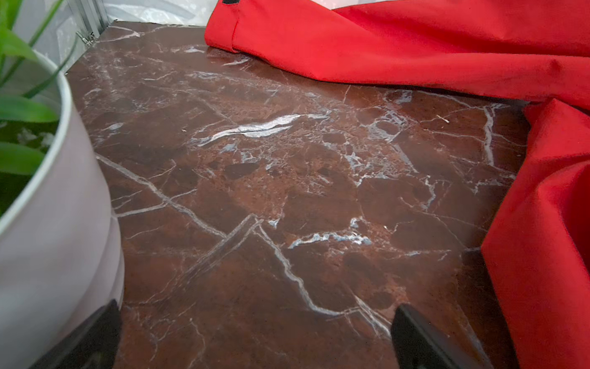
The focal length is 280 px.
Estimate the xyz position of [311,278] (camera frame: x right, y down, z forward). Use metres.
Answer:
(0.009, 0.053, 0.180)

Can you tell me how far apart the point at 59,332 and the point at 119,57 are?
0.974 ft

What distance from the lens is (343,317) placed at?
0.559 feet

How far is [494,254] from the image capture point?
6.99 inches

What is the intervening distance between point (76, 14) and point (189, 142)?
303mm

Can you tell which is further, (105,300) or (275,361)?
(275,361)

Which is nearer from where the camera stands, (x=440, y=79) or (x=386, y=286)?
(x=386, y=286)

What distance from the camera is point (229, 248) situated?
7.20 inches

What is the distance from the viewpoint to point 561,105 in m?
0.263

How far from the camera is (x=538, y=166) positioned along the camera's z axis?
22.0 centimetres

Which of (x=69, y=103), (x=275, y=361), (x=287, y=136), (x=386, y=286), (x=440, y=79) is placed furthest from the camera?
(x=440, y=79)

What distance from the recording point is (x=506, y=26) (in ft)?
0.992

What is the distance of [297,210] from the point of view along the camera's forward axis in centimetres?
20.7

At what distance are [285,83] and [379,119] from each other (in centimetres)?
10.2

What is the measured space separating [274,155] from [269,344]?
0.129 metres

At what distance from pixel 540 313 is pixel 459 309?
0.044 metres

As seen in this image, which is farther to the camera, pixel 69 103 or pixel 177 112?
pixel 177 112

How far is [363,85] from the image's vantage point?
1.018ft

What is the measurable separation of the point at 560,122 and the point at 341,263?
0.212m

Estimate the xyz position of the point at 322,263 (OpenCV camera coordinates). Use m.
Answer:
(0.016, 0.046, 0.187)

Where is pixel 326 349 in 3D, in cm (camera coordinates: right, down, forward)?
(1.5, 8.1, 16.0)

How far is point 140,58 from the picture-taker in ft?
0.983

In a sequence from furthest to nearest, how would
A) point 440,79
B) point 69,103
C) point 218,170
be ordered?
point 440,79
point 218,170
point 69,103
